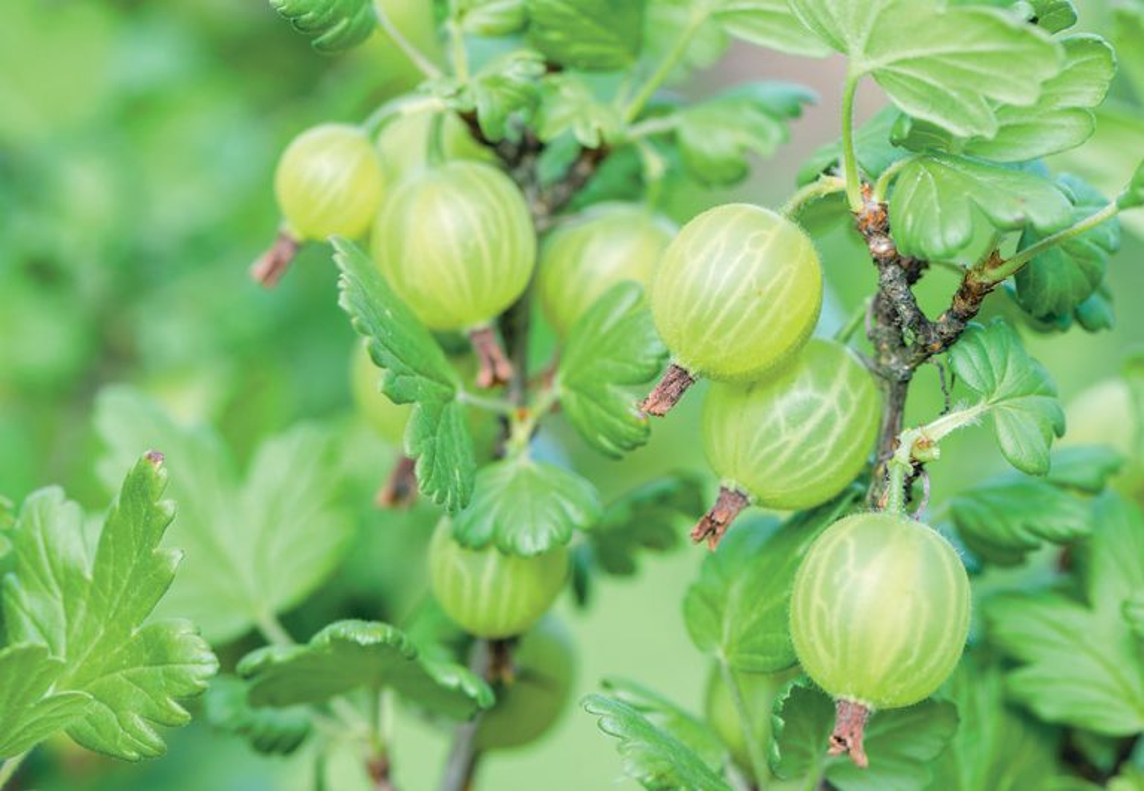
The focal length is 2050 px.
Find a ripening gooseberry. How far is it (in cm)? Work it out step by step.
Position in the image: (878, 617)
Endpoints: (854, 757), (898, 516)
Apparent size = sqrt((898 - 854)^2 + (757 - 516)^2) = 245 px
Actual size: about 2.5 cm
Distance from the camera = focal length * actual size / apparent size = 2050 * 2.5 / 245 = 20.9 cm
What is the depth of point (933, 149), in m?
0.22
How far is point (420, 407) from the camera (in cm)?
23.3
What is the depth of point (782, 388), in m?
0.23
